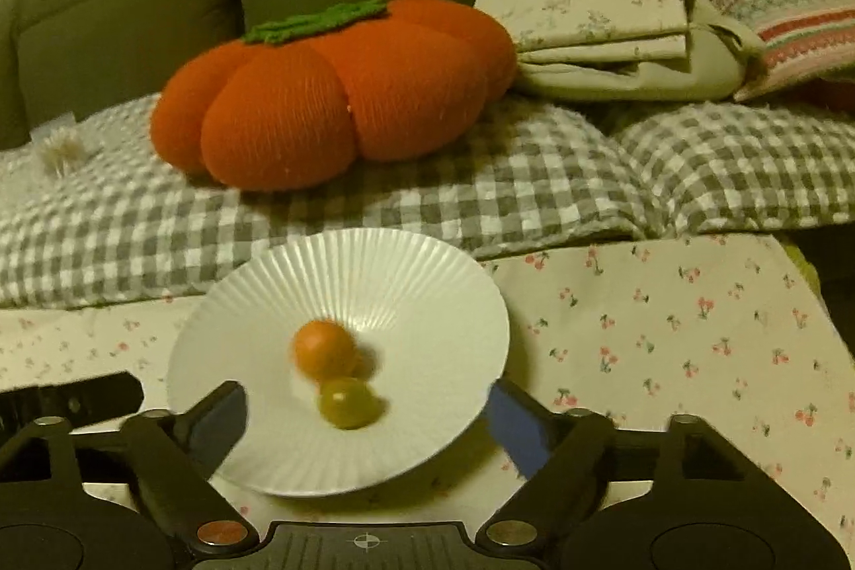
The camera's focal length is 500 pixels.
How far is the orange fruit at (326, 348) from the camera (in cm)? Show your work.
True size ≈ 3.9 cm
Opposite edges: (293, 357), (354, 341)
Size in pixels = √((354 − 293)² + (357 − 341)²) = 63 px
Distance = focal length × true size / size in pixels = 500 × 3.9 / 63 = 31.0 cm
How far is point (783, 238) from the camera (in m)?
0.32
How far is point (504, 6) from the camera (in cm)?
55.9
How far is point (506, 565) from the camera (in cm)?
5.1
